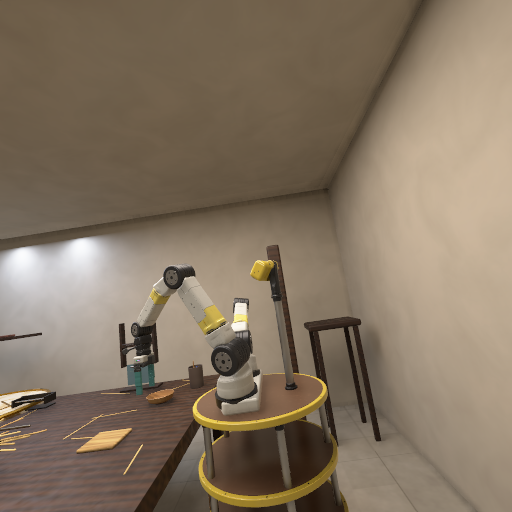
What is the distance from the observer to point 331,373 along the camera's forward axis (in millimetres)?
3079

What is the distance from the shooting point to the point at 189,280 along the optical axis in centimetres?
110.1

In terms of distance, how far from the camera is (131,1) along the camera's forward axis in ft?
3.684

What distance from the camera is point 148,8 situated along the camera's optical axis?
3.797ft

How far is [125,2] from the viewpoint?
44.22 inches

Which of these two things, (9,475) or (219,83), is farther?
(219,83)

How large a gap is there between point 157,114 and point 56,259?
278.5 centimetres

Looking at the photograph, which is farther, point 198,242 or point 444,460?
point 198,242

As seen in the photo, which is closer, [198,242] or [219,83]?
[219,83]

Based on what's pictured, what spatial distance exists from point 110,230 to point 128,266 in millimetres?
558

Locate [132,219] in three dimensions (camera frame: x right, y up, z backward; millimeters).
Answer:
(-1635, 483, -3522)

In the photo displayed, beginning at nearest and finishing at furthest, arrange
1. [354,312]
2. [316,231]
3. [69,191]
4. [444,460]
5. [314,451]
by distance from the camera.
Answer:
1. [314,451]
2. [444,460]
3. [69,191]
4. [354,312]
5. [316,231]

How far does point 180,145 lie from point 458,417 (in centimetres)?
258.1

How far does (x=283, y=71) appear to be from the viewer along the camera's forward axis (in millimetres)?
1579

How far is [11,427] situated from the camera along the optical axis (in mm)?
1690

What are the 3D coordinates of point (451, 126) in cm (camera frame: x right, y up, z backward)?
(90.2, 59.7, -122.8)

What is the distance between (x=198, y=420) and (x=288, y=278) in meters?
2.391

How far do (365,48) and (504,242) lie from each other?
126.3 centimetres

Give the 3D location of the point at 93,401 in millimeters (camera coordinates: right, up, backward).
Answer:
(-1253, -1122, -2052)

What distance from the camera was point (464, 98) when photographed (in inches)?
44.62

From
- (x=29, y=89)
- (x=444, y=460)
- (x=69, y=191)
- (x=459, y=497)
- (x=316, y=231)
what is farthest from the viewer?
(x=316, y=231)

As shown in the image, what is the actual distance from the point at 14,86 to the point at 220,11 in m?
1.172

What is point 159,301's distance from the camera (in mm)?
1165
